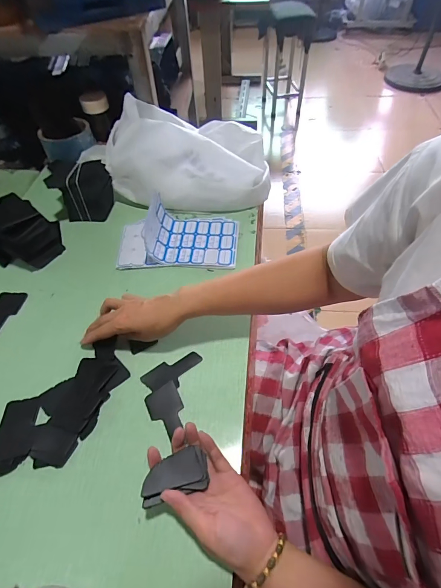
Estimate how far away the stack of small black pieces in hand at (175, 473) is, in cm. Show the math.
Edge pixels: (142, 486), (207, 465)
True size ~ 7.5 cm
Apparent size = sqrt((207 - 142)**2 + (486 - 465)**2) = 68 px
Focal length ~ 340 px
Depth = focal length * true size / apparent size = 340 * 7.5 / 68 = 37.5 cm
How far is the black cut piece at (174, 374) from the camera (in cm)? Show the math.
Edge pixels: (141, 381), (202, 359)
True size ~ 9.3 cm
Apparent size = sqrt((202 - 141)**2 + (381 - 359)**2) = 65 px
Depth = focal length * true size / apparent size = 340 * 9.3 / 65 = 48.6 cm
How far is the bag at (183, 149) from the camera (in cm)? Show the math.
Edge pixels: (82, 153), (263, 202)
True size ~ 39.2 cm
Apparent size = sqrt((263 - 82)**2 + (202 - 153)**2) = 188 px
Depth = focal length * true size / apparent size = 340 * 39.2 / 188 = 70.9 cm
